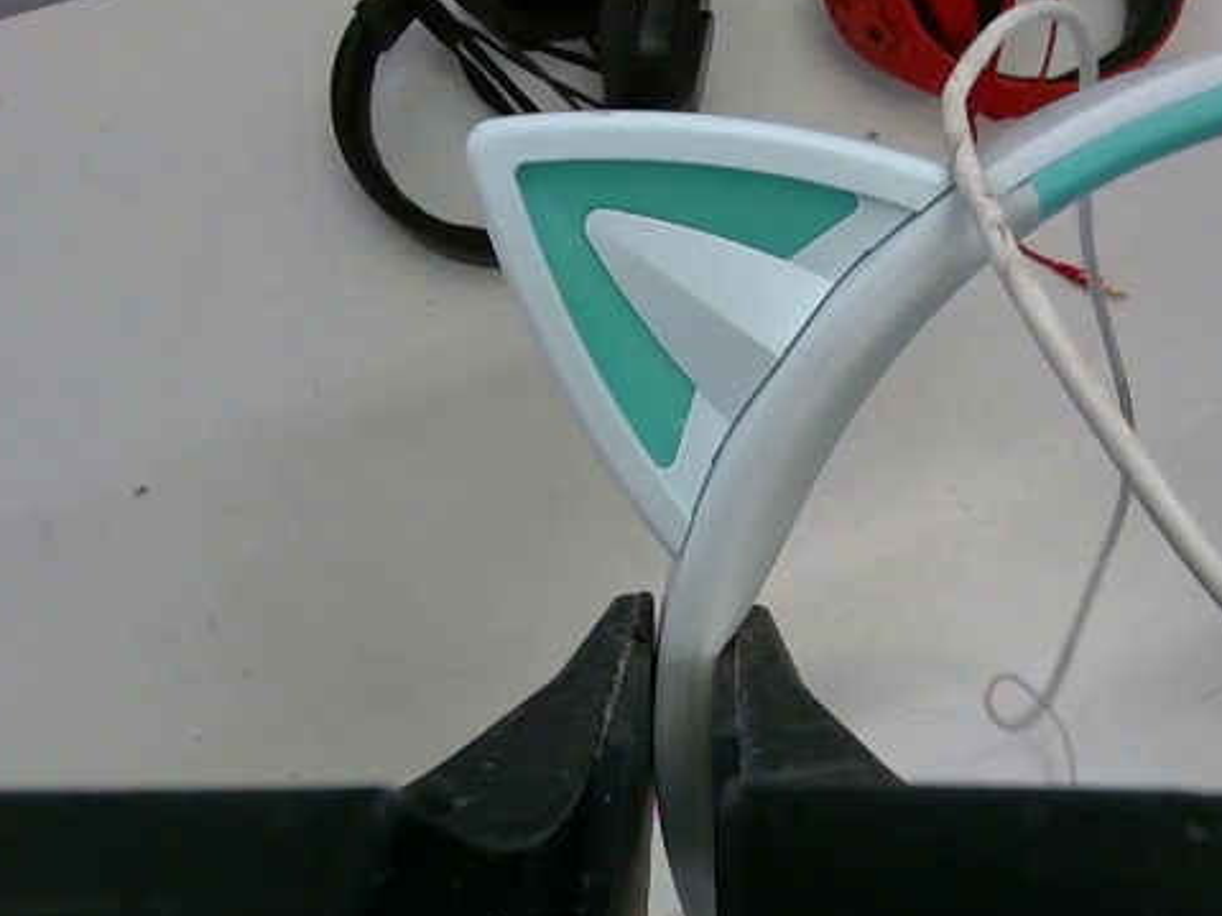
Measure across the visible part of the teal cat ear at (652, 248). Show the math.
Physical size ≈ 4.3 cm
Opposite edges: (485, 126), (786, 346)
Size in pixels = √((786 - 485)² + (346 - 126)²) = 373 px
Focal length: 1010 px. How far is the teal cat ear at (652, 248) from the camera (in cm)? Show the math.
Distance from the camera = focal length × physical size / size in pixels = 1010 × 4.3 / 373 = 11.6 cm
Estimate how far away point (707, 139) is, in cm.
11.3
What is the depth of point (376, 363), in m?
0.49
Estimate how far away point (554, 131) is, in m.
0.11
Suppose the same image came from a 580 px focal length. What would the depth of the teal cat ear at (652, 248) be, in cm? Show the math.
Distance from the camera = focal length × physical size / size in pixels = 580 × 4.3 / 373 = 6.7 cm
